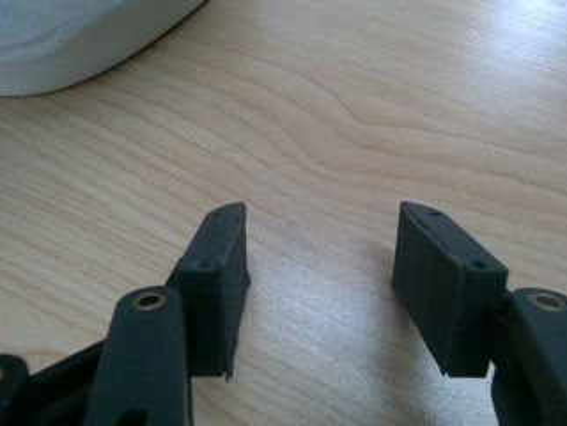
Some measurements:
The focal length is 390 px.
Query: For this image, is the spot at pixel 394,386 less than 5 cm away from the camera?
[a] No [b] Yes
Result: [a]
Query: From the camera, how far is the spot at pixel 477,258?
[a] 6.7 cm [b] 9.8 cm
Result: [a]
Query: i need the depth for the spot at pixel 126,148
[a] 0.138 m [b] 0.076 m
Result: [a]
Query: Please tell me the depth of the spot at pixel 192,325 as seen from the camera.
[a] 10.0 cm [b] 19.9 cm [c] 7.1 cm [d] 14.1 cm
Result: [c]
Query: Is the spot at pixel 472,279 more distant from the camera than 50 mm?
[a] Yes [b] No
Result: [a]
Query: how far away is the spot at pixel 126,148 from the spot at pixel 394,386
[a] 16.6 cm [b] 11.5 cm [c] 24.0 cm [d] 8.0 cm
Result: [b]
